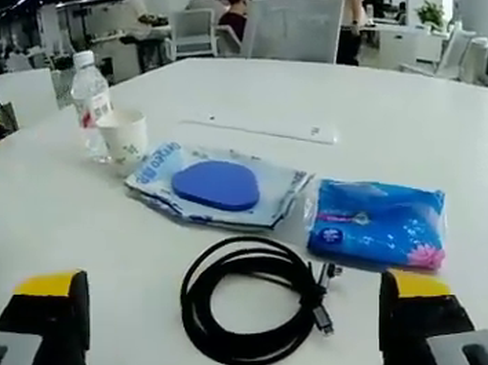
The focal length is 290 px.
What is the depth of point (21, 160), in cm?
48.8
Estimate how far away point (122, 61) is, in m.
4.046
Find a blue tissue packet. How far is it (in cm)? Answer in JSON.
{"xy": [390, 223], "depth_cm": 23.9}
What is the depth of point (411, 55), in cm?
246.8
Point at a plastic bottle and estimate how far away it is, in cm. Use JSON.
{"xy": [90, 95], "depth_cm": 40.6}
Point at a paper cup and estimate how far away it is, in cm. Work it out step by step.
Pixel: (130, 153)
Edge pixels: (108, 147), (147, 131)
Span in pixels = √((147 − 108)² + (147 − 131)²) = 42 px
Actual span ≈ 5.8 cm
Distance from the camera = focal length × actual span / span in pixels = 290 × 5.8 / 42 = 40.0 cm
